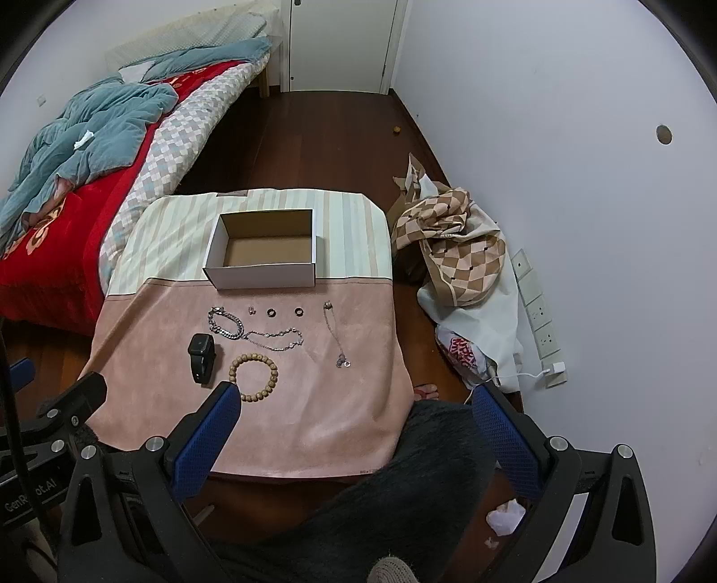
Point 191,357 is it farther from camera than point 315,164?
Options: No | Yes
No
Tell me if point 542,271 is nearer to the camera than 60 in.
Options: No | Yes
Yes
Find the real distance, not the image one, between point 191,357 and point 278,405.
Options: 3.2 in | 5.8 in | 1.0 in | 1.8 in
5.8 in
